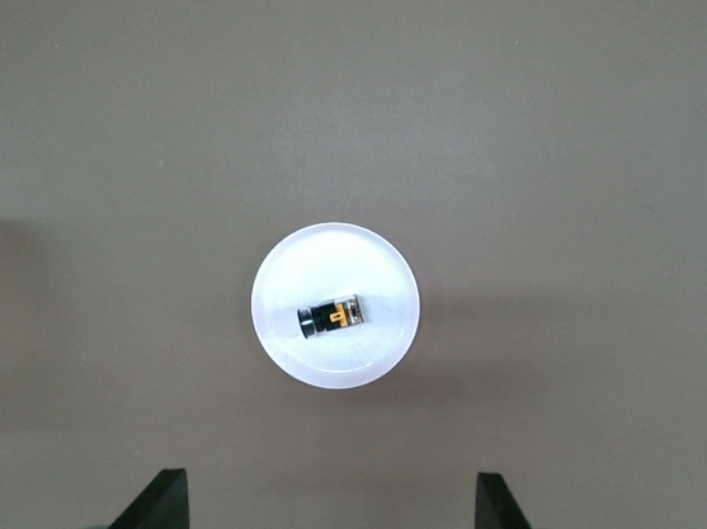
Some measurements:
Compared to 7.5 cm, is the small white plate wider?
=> yes
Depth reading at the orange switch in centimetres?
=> 52.0
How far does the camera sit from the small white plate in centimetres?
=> 56.7
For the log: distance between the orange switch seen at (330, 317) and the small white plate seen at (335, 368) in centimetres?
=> 7.6
